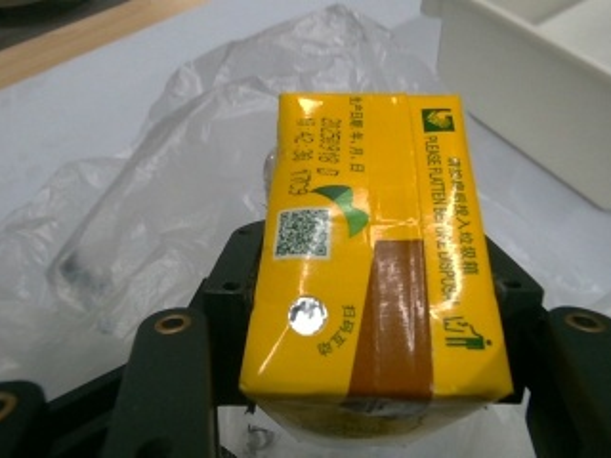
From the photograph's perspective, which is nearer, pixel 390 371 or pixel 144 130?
pixel 390 371

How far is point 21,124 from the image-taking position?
1.024 ft

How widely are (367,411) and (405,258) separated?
0.092 feet

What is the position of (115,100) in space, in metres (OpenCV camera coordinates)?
(-0.147, -0.100, 0.322)

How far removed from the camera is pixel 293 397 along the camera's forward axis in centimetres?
6.7

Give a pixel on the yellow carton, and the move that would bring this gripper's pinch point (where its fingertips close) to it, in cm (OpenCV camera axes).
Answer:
(365, 258), offset (0.0, -0.2, -3.7)

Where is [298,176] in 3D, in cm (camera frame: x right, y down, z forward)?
(-0.1, -1.1, 8.6)

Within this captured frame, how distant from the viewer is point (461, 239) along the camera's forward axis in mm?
78

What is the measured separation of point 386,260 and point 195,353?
37 millimetres

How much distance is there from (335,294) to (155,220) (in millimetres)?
177

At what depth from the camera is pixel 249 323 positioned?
0.246ft

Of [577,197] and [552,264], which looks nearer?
[552,264]

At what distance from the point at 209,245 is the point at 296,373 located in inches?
6.51

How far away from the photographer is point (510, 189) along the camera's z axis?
25.2 centimetres

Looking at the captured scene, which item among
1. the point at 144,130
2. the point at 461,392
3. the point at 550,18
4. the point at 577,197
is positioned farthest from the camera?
the point at 550,18

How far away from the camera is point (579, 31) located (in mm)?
337

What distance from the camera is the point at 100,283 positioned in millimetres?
214

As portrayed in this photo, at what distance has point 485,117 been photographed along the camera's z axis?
0.899 ft
